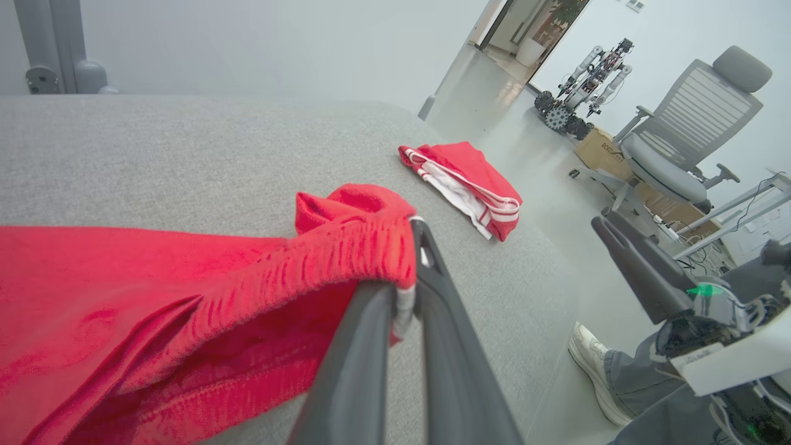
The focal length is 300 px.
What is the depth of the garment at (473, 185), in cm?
40.7
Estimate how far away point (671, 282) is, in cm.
19.6
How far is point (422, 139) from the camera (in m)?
0.517
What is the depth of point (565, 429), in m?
0.667
